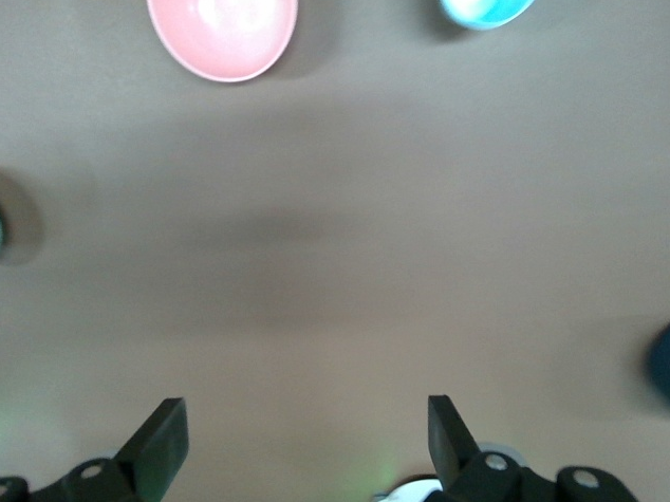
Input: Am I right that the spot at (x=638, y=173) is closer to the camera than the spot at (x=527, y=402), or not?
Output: Yes
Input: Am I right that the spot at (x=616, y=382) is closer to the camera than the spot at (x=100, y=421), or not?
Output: Yes
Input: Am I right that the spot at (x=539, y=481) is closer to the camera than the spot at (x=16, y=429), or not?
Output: Yes
